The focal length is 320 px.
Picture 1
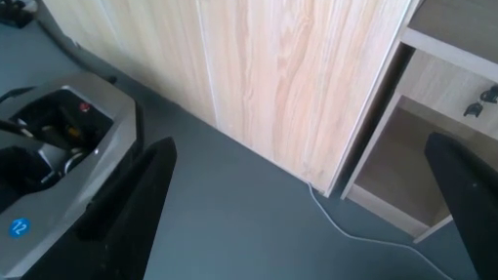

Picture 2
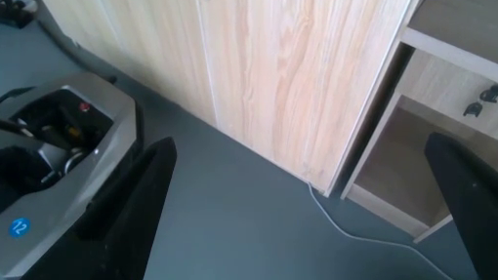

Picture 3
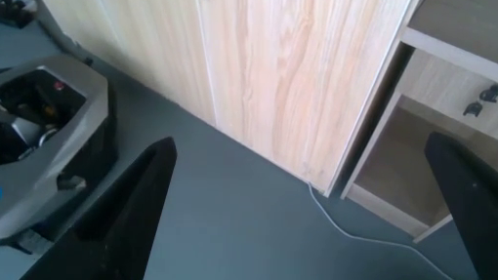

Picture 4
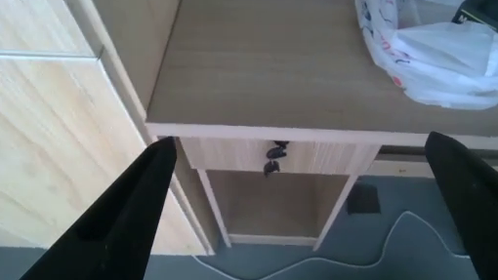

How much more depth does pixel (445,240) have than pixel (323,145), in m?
around 0.57m
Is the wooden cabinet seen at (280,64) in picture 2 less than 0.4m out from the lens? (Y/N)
N
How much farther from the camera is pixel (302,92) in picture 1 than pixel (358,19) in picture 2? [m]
0.20m
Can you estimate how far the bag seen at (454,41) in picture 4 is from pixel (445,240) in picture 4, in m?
around 0.91m
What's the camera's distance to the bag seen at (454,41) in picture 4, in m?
around 0.37m
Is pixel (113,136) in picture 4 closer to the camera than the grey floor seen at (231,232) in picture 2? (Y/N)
Y
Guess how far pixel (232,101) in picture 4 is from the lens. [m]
around 0.44m
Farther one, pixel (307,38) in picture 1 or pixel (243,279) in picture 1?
pixel (243,279) in picture 1
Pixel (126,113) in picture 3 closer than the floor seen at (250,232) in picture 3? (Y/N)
N
